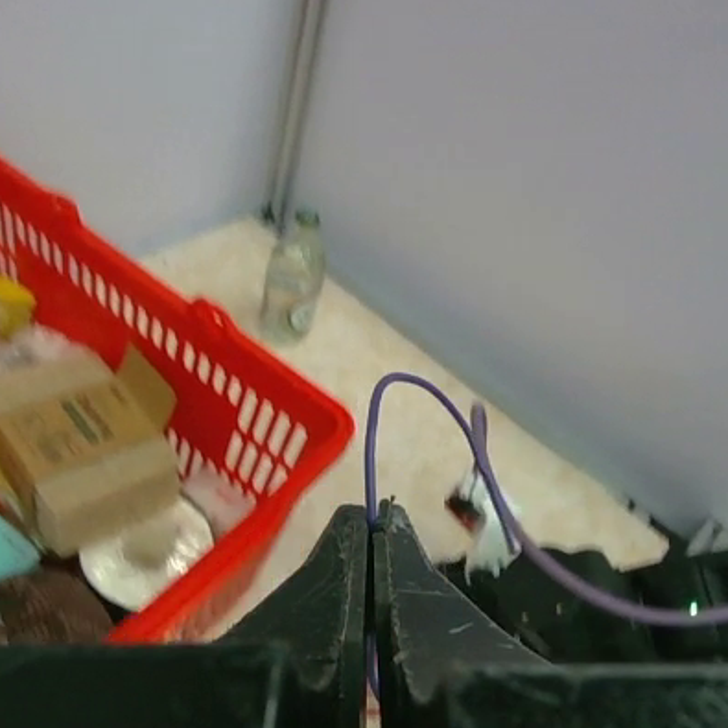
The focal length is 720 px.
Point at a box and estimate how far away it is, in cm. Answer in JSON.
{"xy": [87, 463], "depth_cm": 51.4}
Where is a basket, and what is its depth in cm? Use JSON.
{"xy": [34, 238], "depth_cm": 58.8}
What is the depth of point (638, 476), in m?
0.89
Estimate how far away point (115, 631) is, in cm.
36.5
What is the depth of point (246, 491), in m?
0.59
